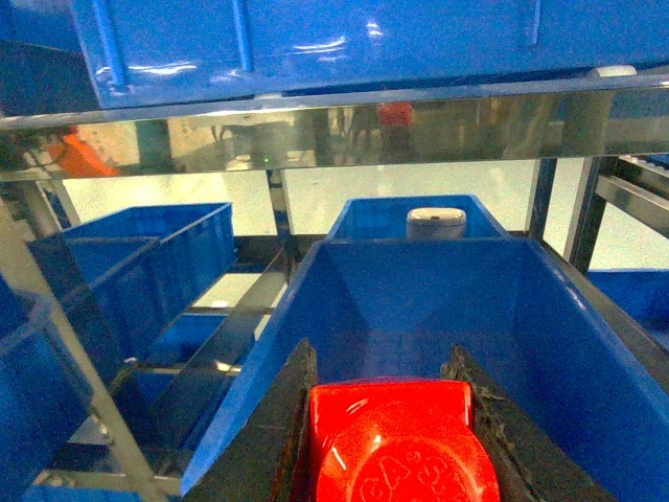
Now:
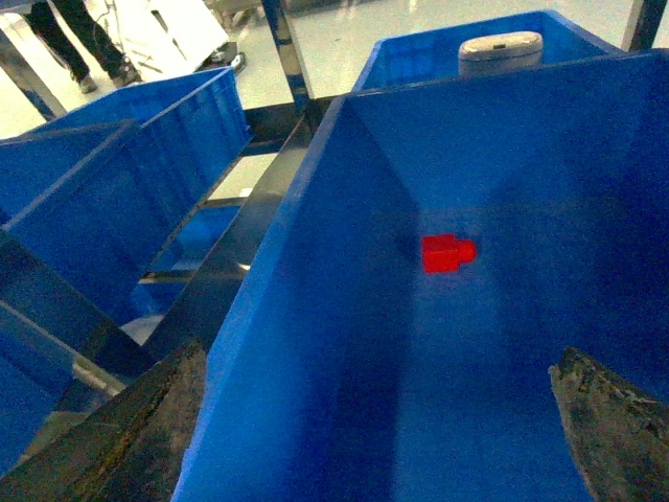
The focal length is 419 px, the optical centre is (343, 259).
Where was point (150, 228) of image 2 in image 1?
[149, 324]
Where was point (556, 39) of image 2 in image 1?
[475, 217]
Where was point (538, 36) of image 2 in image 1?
[463, 213]
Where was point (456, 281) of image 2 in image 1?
hidden
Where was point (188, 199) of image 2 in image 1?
[181, 303]
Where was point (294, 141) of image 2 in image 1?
[272, 267]
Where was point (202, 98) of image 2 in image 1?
[205, 225]
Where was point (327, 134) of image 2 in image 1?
[308, 269]
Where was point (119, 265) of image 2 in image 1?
[122, 351]
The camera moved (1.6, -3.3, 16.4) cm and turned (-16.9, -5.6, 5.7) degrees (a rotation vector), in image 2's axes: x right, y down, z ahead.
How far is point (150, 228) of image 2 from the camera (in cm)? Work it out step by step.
In image 1: (149, 324)
Lens distortion: small
Without the rotation = (149, 324) rotated by (16.9, 5.6, -5.7) degrees = (199, 216)
Disparity in x = 199 - 150 = 49 px
Pixels from centre = 199 - 343 = -144 px
Depth = (focal length * move right - pixels from centre * move ahead) / disparity = (419 * 1.6 - (-144) * 16.4) / 49 = (670.4 - (-2361.6)) / 49 = 3032 / 49 = 61.9 cm
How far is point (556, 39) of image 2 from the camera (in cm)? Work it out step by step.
In image 1: (475, 217)
Lens distortion: small
Without the rotation = (475, 217) rotated by (16.9, 5.6, -5.7) degrees = (523, 63)
Disparity in x = 523 - 556 = -33 px
Pixels from centre = 523 - 343 = 180 px
Depth = (focal length * move right - pixels from centre * move ahead) / disparity = (419 * 1.6 - 180 * 16.4) / (-33) = (670.4 - 2952) / (-33) = -2281.6 / (-33) = 69.1 cm
